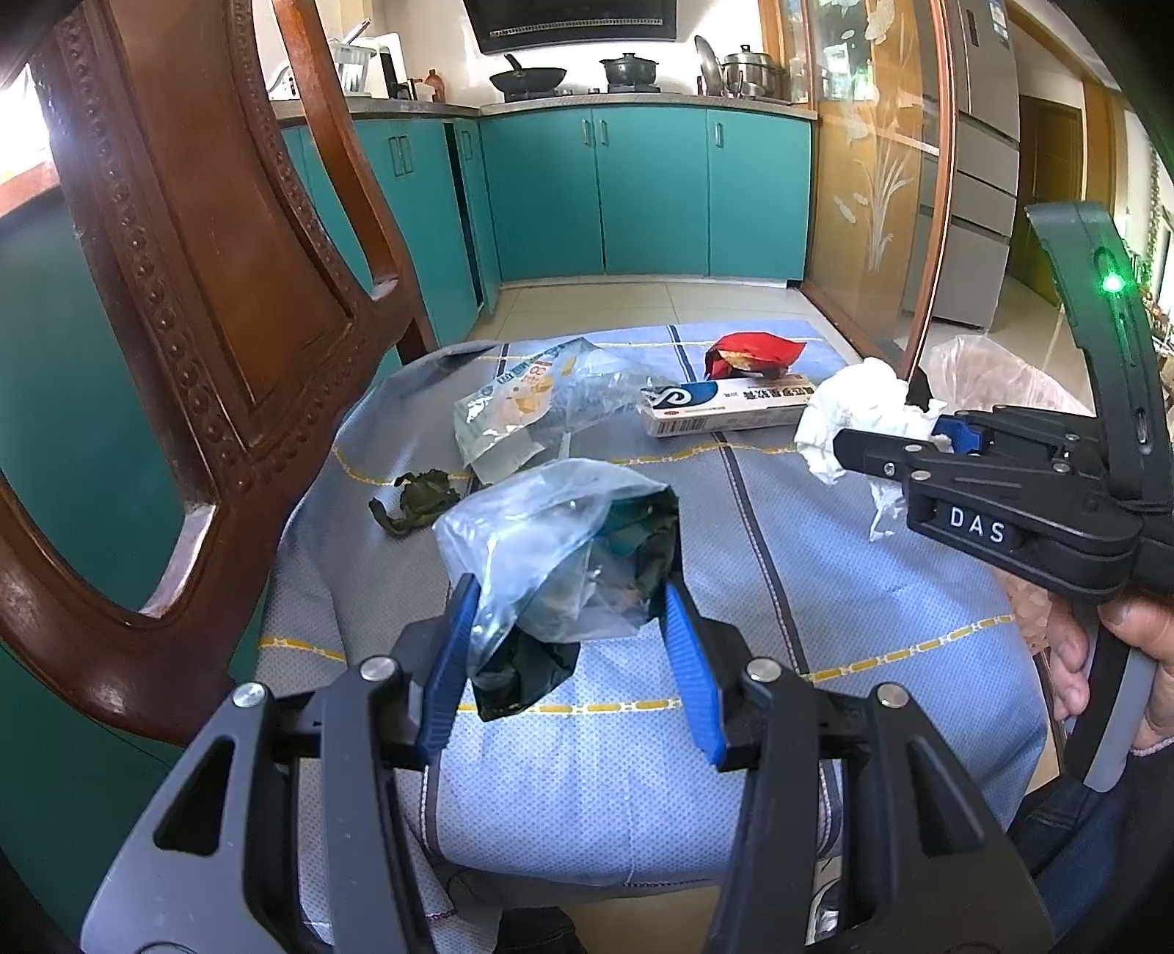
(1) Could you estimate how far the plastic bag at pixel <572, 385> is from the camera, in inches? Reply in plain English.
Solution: Relative to the camera, the plastic bag at pixel <572, 385> sits at a depth of 11.3in.
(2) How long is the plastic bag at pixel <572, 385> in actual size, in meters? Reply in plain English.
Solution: Based on the photo, the length of the plastic bag at pixel <572, 385> is estimated at 0.123m.
